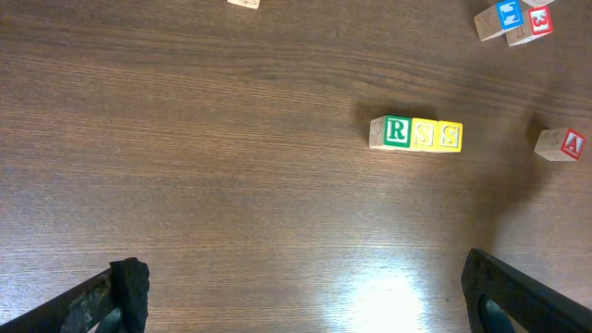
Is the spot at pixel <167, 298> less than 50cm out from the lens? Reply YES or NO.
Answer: YES.
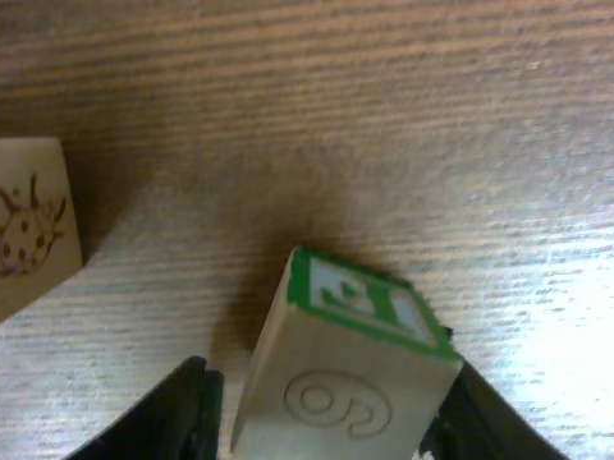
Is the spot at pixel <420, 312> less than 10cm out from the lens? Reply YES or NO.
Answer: YES.
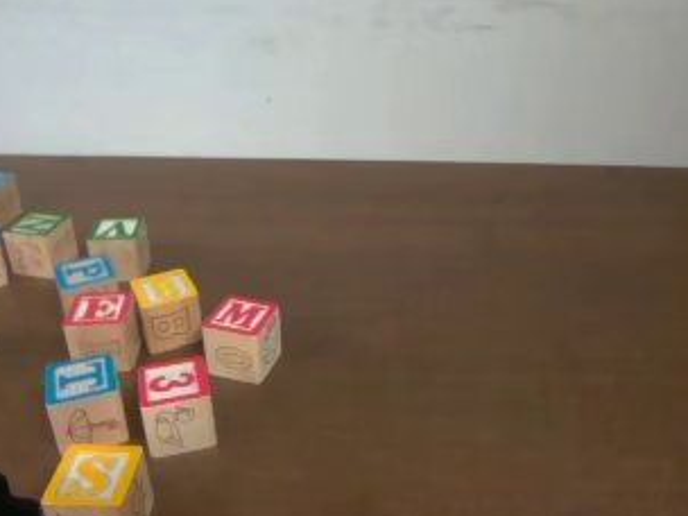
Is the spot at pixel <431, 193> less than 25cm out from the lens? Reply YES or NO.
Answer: NO.
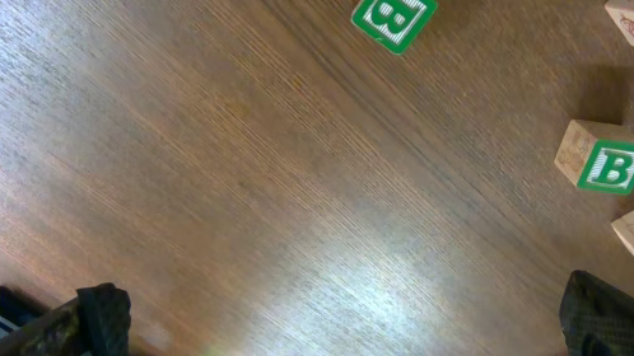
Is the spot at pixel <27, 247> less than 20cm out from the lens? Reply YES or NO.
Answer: NO.
